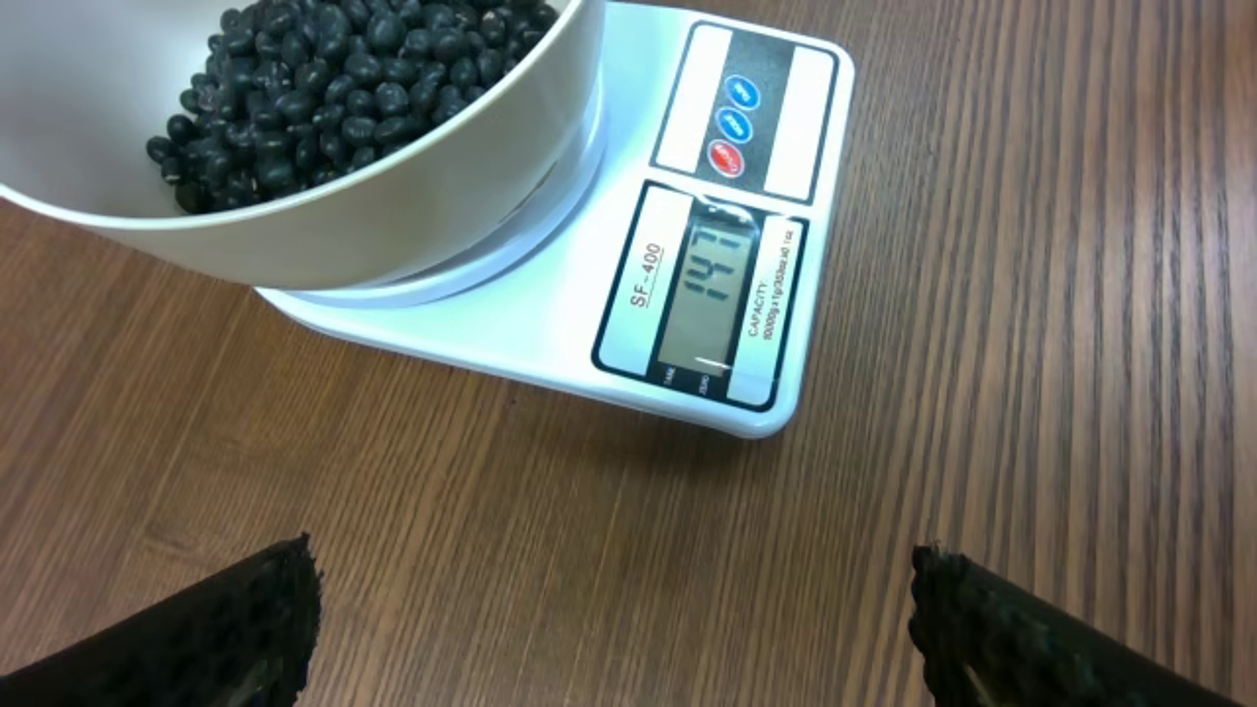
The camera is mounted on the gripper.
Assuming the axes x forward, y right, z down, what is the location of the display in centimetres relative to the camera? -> (20.5, 2.8, -3.6)
